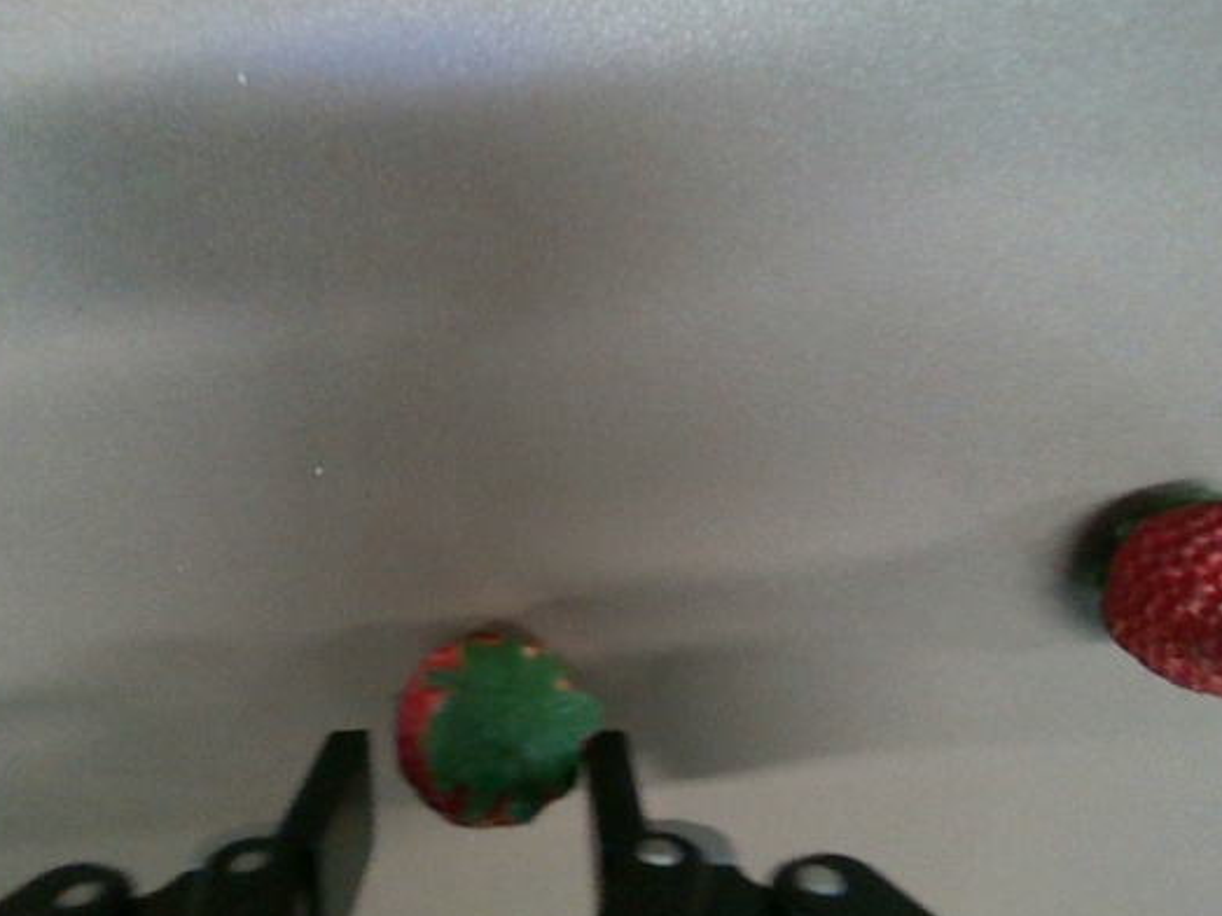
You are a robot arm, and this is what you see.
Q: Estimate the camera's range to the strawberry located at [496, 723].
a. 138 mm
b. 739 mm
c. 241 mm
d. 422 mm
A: a
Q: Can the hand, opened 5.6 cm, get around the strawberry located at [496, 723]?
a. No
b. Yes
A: b
